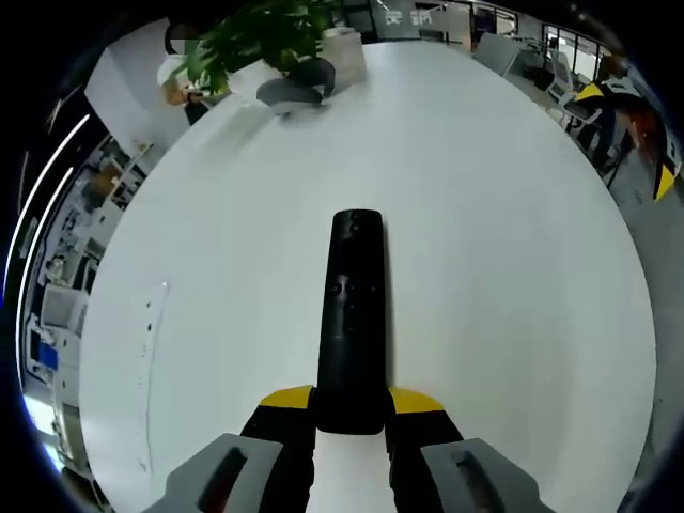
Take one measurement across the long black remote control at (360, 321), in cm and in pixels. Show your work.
Physical size ≈ 3.5 cm
Opposite edges: (322, 321), (384, 321)
Size in pixels = 384 - 322 = 62 px
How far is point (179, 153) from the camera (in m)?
0.445
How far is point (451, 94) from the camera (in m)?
0.274
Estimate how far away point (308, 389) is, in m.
0.097
